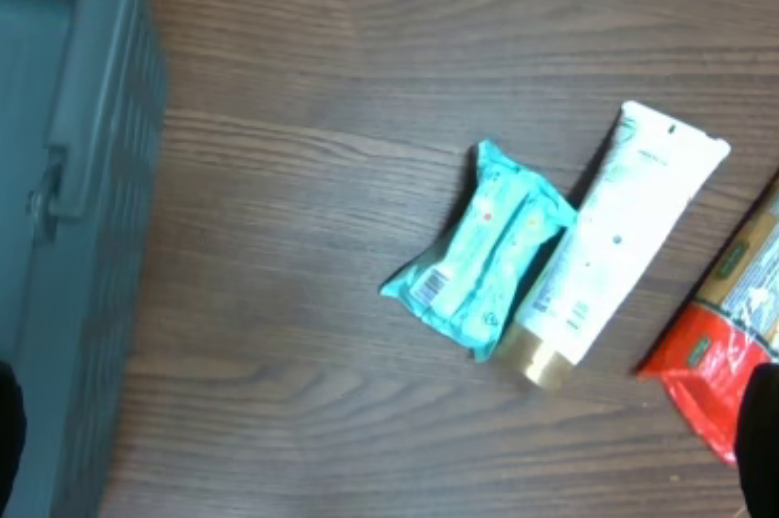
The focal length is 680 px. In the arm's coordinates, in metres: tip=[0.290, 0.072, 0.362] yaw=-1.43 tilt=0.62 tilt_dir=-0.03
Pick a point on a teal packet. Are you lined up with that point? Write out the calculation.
Teal packet: at (454, 286)
Where the gripper would land, going straight down: (304, 290)
Gap right in the image ≈ 0.095 m
Gap up in the image ≈ 0.004 m
Image right, in the arm's axes = (cos(yaw), sin(yaw)) = (cos(-1.43), sin(-1.43)) = (0.140, -0.990)
Image up, in the arm's axes = (-sin(yaw), cos(yaw)) = (0.990, 0.140)
Move = gap right * image right + gap up * image up = 0.095 * (0.140, -0.990) + 0.004 * (0.990, 0.140) = (0.017, -0.093) m
Goal = tip + move = (0.290, 0.072) + (0.017, -0.093) = (0.307, -0.021) m
Distance to move = sqrt(0.017^2 + (-0.093)^2) = 0.095 m
Lined up (within 0.02 m)? 0.095 >= 0.02, so no
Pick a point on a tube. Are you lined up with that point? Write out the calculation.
Tube: at (664, 158)
Where the gripper would land, going straight down: (304, 290)
Gap right in the image ≈ 0.240 m
Gap up in the image ≈ 0.090 m
Image right, in the arm's axes = (cos(yaw), sin(yaw)) = (cos(-1.43), sin(-1.43)) = (0.140, -0.990)
Image up, in the arm's axes = (-sin(yaw), cos(yaw)) = (0.990, 0.140)
Move = gap right * image right + gap up * image up = 0.240 * (0.140, -0.990) + 0.090 * (0.990, 0.140) = (0.123, -0.225) m
Goal = tip + move = (0.290, 0.072) + (0.123, -0.225) = (0.413, -0.153) m
Distance to move = sqrt(0.123^2 + (-0.225)^2) = 0.256 m
Lined up (within 0.02 m)? 0.256 >= 0.02, so no
